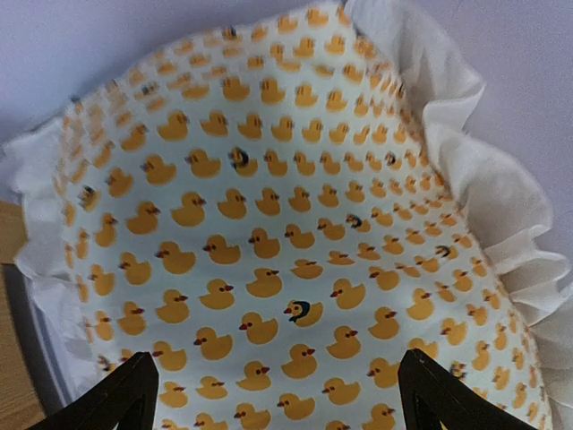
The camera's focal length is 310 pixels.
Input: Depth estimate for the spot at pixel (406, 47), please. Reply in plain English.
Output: The spot at pixel (406, 47) sits 273 millimeters from the camera.
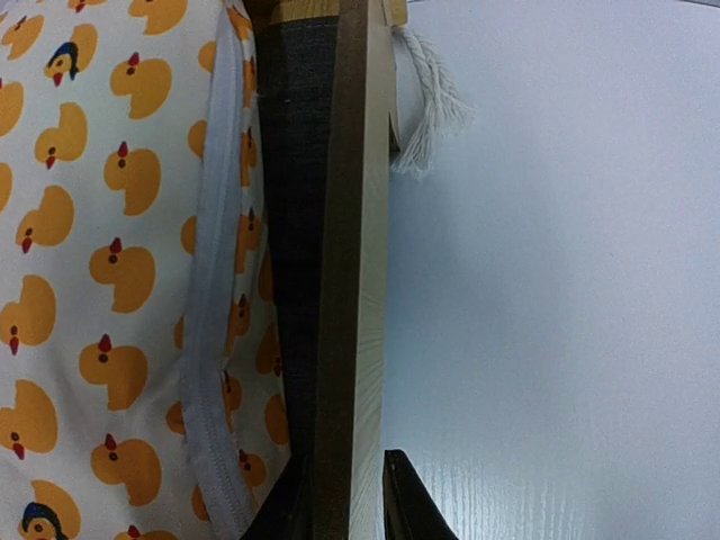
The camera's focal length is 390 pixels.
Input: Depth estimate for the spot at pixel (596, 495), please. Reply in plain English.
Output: The spot at pixel (596, 495) sits 162 millimeters from the camera.
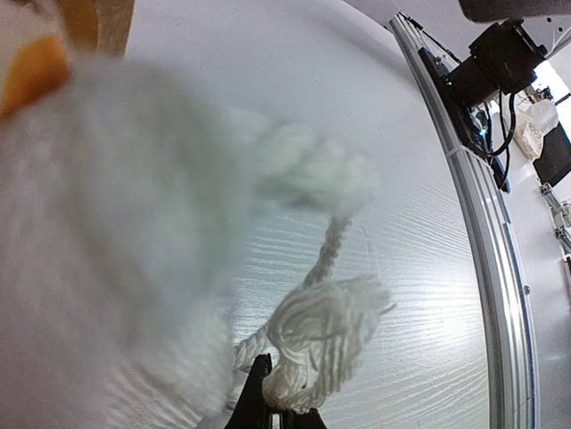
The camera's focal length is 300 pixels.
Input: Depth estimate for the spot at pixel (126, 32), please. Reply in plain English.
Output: The spot at pixel (126, 32) sits 154 millimeters from the camera.
